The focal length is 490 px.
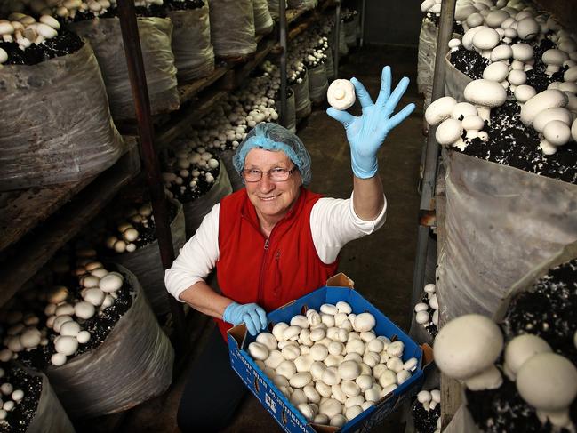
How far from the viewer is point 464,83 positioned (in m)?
1.37

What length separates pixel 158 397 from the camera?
8.00 feet

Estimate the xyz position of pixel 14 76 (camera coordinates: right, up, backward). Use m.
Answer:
(-0.83, 0.42, -1.50)

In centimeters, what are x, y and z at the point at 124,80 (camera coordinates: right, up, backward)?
(-69, 57, -206)

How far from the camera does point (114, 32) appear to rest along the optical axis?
6.39ft

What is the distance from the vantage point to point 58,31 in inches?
65.7

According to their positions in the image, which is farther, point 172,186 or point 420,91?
point 420,91

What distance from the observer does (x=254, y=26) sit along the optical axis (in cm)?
361

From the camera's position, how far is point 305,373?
1.52 m

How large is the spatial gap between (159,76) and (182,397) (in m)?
1.41

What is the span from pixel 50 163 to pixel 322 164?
10.6 ft

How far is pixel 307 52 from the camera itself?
18.2 ft

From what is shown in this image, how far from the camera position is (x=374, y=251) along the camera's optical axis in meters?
3.46

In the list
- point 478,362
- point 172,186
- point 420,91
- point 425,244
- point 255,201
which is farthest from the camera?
point 420,91

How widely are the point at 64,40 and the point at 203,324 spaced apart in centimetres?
174

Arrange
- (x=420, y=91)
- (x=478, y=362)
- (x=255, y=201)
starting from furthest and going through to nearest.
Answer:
1. (x=420, y=91)
2. (x=255, y=201)
3. (x=478, y=362)

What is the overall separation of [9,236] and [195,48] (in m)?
1.61

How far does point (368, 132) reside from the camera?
1353mm

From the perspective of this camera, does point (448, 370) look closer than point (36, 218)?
Yes

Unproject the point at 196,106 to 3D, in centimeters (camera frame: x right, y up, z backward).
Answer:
(-56, 66, -297)

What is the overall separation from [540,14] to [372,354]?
48.5 inches

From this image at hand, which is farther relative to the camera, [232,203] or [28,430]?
[232,203]

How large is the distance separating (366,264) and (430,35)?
5.11 feet
